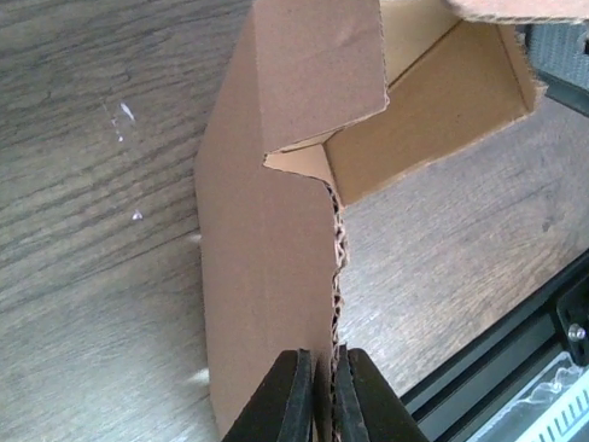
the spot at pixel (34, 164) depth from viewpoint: 27.1 centimeters
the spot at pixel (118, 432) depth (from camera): 28.1 centimeters
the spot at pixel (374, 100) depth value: 10.6 centimeters
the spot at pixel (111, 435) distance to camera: 28.0 centimeters
